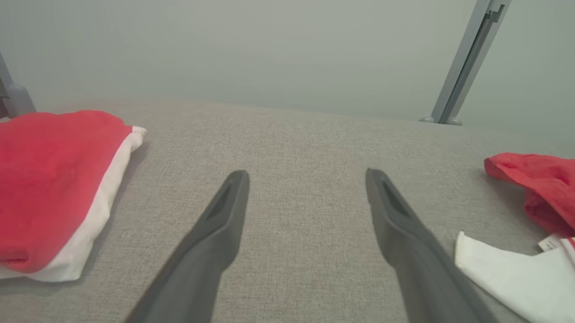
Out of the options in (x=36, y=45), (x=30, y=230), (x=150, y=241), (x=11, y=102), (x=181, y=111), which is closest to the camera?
(x=30, y=230)

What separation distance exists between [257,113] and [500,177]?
0.287 m

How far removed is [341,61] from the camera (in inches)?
24.48

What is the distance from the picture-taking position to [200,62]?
0.634 metres

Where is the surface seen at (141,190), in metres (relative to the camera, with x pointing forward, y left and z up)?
(0.249, 0.118, -0.024)

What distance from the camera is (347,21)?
0.572 m

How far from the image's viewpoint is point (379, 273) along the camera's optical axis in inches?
7.76

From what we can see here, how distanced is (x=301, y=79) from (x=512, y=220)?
498 mm

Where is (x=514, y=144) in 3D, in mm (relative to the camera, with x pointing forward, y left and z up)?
(368, -306, 23)

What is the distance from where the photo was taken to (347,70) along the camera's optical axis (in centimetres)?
63.3

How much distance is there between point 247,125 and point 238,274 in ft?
0.655

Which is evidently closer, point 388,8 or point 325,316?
point 325,316

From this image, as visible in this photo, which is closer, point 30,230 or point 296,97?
point 30,230

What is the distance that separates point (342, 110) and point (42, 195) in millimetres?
590

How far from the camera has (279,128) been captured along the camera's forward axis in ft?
1.164

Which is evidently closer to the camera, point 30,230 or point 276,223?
point 30,230

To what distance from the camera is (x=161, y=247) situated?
0.206 metres

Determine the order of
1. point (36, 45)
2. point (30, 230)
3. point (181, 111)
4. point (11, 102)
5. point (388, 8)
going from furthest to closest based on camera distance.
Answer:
point (11, 102) > point (36, 45) > point (388, 8) > point (181, 111) > point (30, 230)

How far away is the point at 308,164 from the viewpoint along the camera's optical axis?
290 mm

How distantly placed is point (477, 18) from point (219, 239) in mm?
699

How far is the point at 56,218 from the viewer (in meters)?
0.185

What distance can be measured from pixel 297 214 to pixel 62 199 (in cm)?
15.8

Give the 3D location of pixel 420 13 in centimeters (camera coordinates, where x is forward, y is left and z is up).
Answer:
(55.5, -26.4, 29.5)
